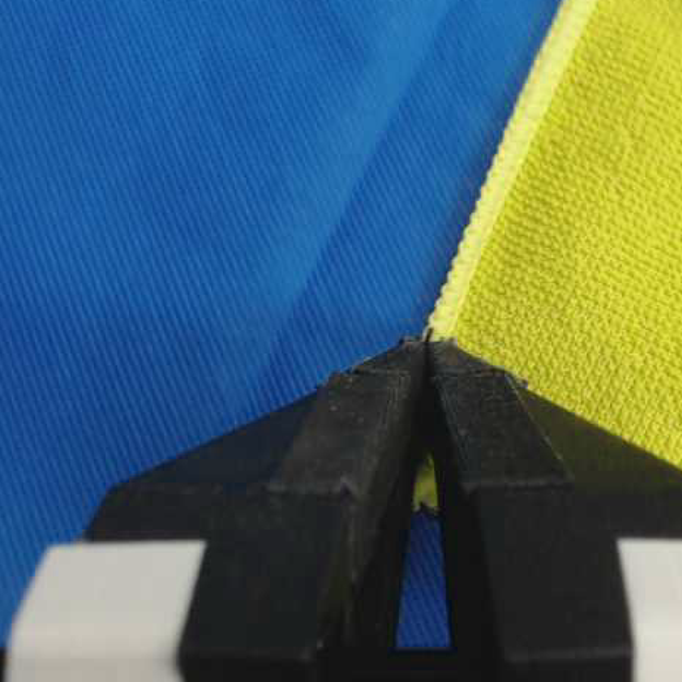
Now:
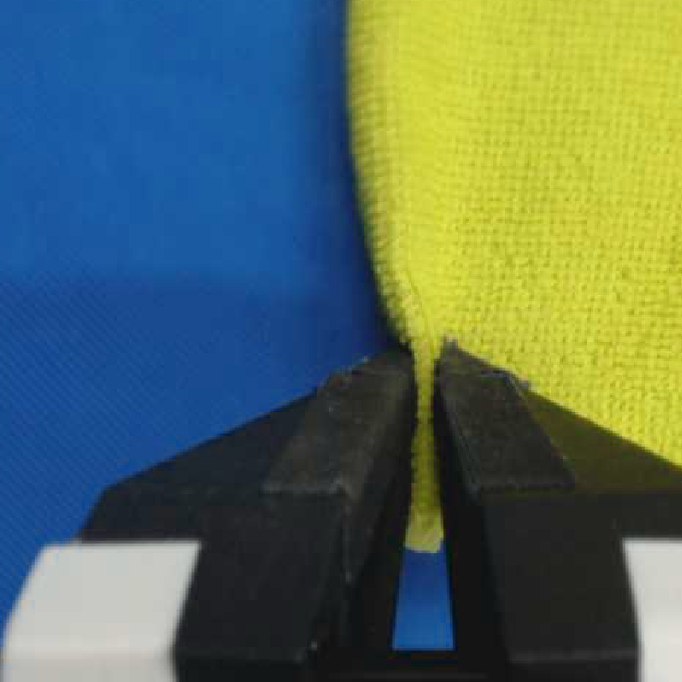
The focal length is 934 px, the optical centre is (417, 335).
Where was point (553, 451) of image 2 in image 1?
on the gripper
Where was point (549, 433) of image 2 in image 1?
on the gripper
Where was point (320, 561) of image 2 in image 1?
on the gripper
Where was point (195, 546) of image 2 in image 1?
on the gripper
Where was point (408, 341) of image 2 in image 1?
moved
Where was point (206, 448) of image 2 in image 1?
on the gripper
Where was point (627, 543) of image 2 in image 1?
on the gripper
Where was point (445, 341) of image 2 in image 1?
moved
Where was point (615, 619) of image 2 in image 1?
on the gripper
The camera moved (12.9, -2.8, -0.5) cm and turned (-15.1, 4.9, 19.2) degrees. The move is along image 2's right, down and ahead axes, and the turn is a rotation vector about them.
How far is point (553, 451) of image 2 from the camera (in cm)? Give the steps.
Match in image 1: it moves with the camera, so can't triangulate
Depth ~ 10.2 cm
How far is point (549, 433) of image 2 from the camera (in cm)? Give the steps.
Match in image 1: it moves with the camera, so can't triangulate
Depth ~ 10.8 cm
